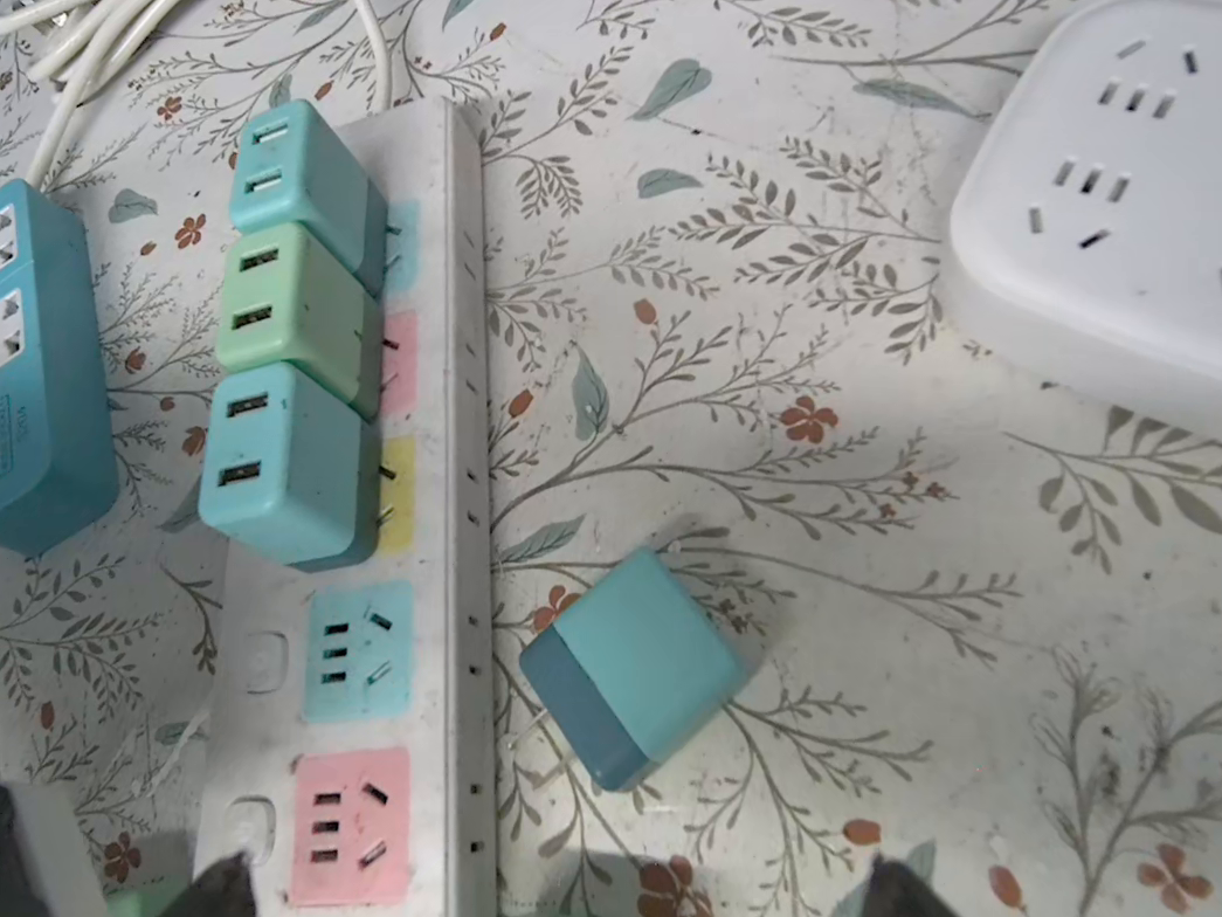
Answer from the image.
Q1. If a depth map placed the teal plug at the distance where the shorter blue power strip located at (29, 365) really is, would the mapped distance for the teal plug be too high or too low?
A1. too high

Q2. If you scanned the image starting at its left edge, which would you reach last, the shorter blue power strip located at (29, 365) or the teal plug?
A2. the teal plug

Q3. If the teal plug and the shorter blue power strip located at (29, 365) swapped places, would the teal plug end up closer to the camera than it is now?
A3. no

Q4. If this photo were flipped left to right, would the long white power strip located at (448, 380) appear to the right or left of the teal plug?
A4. right

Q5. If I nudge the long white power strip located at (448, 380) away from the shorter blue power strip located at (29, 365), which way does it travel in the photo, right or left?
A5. right

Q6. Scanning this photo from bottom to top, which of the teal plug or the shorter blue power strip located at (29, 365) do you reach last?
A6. the shorter blue power strip

